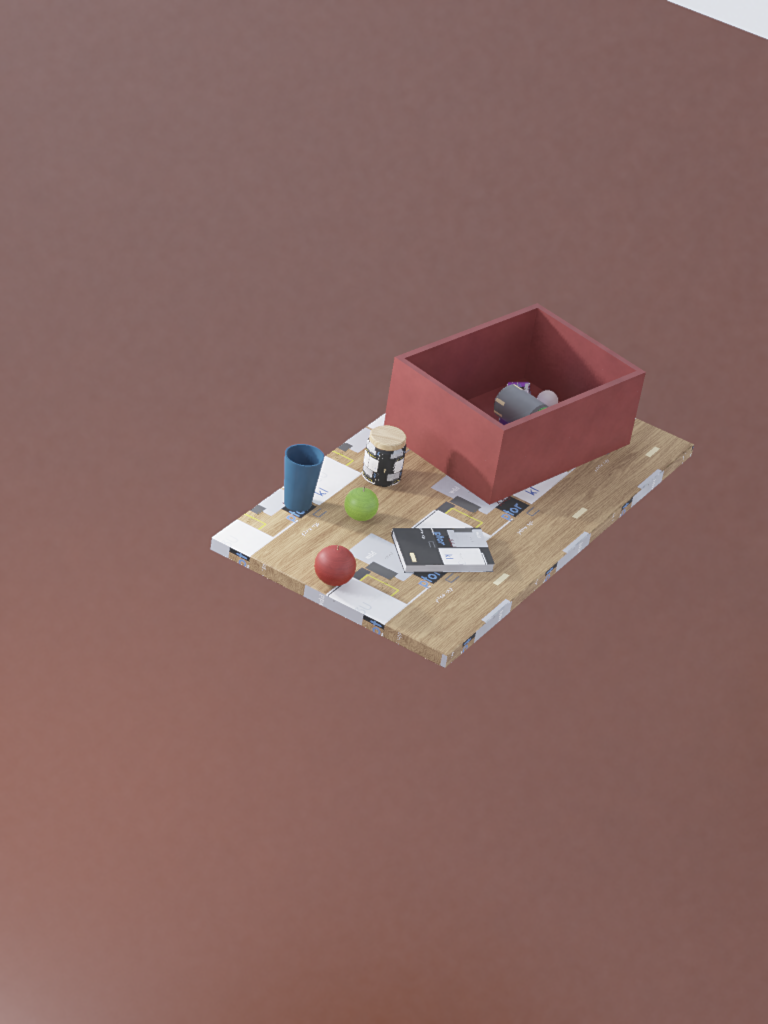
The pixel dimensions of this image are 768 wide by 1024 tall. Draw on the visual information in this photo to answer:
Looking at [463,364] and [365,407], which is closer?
[463,364]

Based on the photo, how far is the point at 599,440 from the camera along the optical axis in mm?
5632

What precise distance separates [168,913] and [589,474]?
3.943 feet

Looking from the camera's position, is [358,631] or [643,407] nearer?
[358,631]

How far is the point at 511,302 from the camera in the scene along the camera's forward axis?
7.872 m

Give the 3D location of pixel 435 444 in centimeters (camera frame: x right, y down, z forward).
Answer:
(9.9, -13.0, 553.1)

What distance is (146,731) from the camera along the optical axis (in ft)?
20.137

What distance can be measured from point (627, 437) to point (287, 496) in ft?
2.489

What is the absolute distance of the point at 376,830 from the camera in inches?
235.30

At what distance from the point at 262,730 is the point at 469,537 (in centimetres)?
104.4

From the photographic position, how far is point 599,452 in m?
5.654

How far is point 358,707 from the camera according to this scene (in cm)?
630.7

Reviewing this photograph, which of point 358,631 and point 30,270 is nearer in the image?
point 358,631

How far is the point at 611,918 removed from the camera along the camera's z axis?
585.3 centimetres

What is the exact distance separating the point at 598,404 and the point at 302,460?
611 millimetres

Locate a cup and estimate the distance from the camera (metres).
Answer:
[301,476], 5.307 metres

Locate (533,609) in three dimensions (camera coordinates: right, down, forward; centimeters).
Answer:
(34.9, 22.8, 670.2)

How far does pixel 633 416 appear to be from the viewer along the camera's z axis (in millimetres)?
5676
